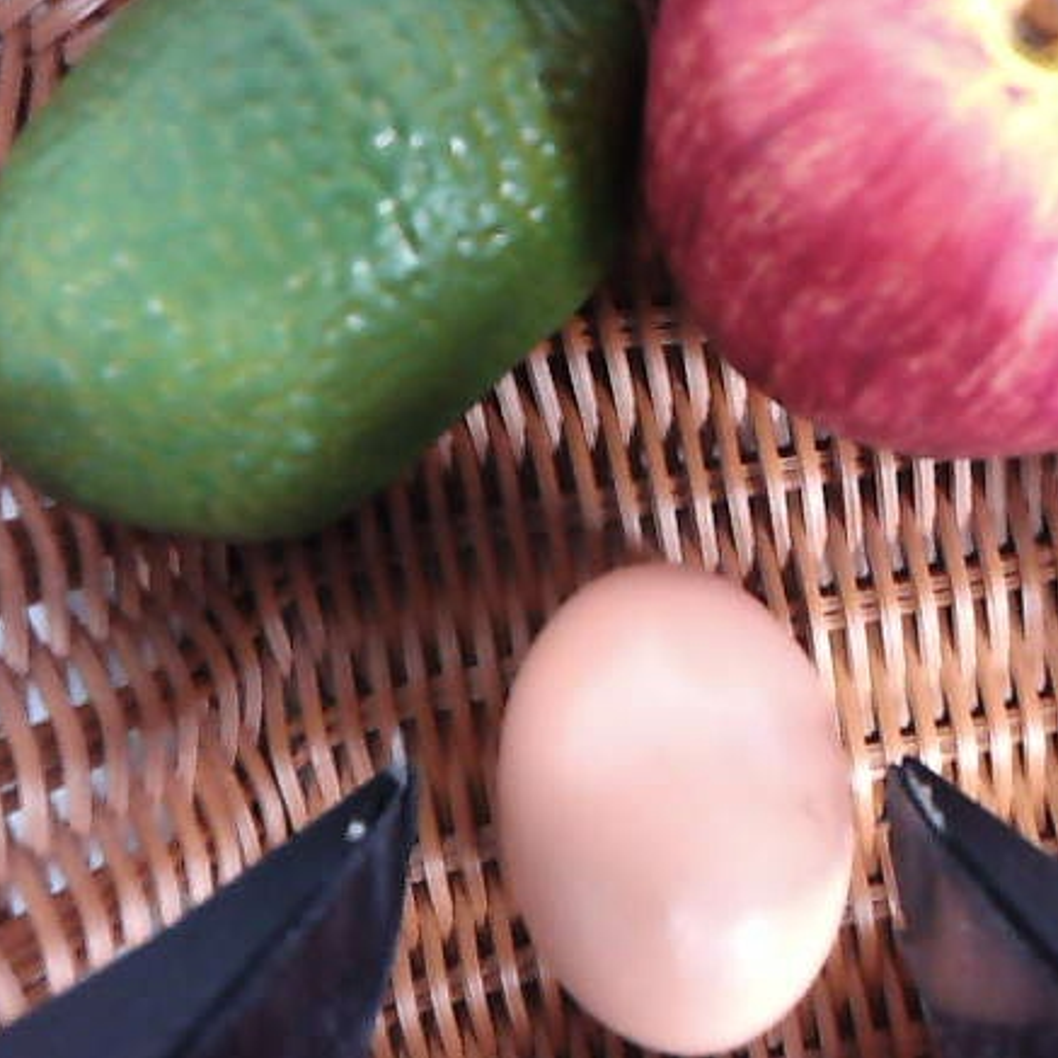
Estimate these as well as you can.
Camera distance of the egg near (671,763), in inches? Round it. 5 inches
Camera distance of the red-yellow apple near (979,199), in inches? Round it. 3 inches
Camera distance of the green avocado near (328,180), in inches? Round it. 4 inches
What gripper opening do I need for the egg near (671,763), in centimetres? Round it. 4 centimetres
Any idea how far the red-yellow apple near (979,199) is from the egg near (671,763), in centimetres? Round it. 7 centimetres
